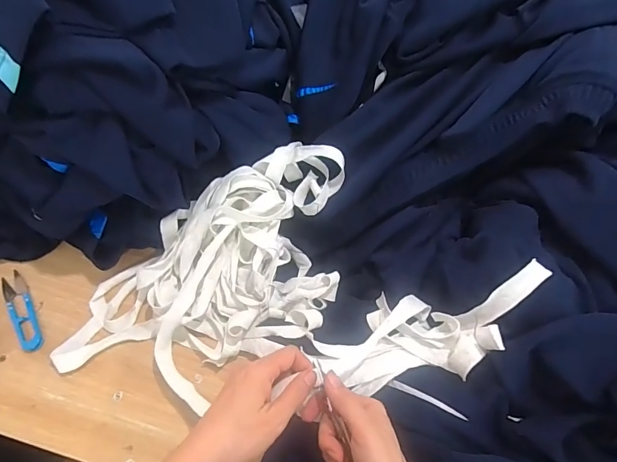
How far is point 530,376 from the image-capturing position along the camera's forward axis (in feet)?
1.25

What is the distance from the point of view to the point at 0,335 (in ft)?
1.61

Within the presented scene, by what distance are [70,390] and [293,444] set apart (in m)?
0.27

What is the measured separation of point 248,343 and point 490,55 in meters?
0.44

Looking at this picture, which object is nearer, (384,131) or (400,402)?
(400,402)

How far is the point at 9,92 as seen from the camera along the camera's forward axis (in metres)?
0.38

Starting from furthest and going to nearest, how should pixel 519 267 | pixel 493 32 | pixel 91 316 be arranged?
pixel 91 316 > pixel 493 32 > pixel 519 267

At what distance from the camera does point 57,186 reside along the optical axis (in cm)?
43.4

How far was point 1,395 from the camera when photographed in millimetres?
459

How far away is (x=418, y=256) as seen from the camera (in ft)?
1.52

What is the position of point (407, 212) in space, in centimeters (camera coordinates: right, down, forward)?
(11.8, -2.2, 47.0)

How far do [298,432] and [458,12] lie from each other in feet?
1.66

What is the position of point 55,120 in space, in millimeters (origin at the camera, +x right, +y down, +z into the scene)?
(-249, -109, 388)

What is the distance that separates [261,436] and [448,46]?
45.3 centimetres

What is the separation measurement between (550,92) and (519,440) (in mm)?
346

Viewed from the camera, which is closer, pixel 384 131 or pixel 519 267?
pixel 519 267

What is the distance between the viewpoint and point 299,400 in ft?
1.11

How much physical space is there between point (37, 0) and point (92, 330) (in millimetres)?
360

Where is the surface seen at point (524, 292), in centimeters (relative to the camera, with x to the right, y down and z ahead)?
(20.9, 5.9, 38.0)

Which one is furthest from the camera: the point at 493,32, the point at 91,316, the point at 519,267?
the point at 91,316

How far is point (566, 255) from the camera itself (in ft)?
1.33

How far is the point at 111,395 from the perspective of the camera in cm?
45.7

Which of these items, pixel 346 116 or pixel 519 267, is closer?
pixel 519 267
